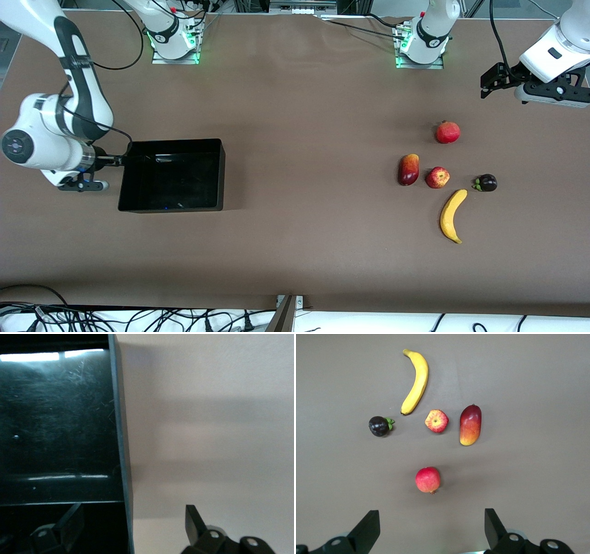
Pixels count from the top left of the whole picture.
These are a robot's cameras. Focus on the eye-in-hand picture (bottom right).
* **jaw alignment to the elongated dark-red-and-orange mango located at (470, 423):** 8 centimetres right, then 9 centimetres up
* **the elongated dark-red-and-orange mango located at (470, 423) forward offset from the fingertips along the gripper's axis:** 35 centimetres
